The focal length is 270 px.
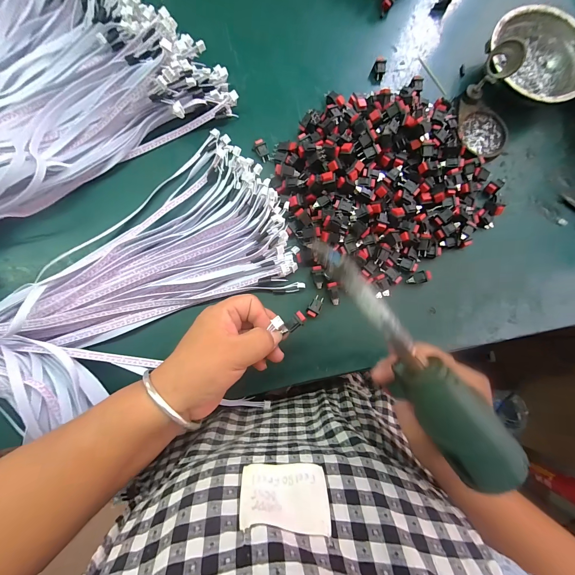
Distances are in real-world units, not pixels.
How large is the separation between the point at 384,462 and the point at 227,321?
16.4 cm

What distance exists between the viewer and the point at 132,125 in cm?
30.6

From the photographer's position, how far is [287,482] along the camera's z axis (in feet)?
0.617

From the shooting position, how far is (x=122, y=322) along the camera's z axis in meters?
0.285

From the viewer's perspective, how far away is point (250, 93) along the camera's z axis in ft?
1.113

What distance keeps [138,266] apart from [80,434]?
0.154 meters

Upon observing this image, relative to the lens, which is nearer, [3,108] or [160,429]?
[160,429]

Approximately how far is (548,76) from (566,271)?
25.0 cm

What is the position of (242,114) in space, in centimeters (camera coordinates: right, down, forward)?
(-5.5, -21.2, 33.5)

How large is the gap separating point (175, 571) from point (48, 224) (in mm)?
348

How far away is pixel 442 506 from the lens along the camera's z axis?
18.9 cm

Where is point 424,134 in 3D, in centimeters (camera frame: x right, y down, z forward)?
(15.7, -17.5, 31.4)

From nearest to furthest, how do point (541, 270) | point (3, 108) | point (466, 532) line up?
point (466, 532)
point (3, 108)
point (541, 270)

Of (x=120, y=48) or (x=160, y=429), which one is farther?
(x=120, y=48)

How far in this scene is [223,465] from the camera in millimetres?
201

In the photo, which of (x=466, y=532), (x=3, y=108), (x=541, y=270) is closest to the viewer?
(x=466, y=532)

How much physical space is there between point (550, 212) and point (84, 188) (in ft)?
1.843

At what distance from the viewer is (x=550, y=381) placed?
794 mm

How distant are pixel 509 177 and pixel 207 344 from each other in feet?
1.346

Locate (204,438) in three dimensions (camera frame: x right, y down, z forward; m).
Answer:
(-0.080, 0.146, 0.265)

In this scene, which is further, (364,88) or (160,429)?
(364,88)

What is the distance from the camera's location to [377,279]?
1.011ft

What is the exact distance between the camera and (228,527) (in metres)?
0.166
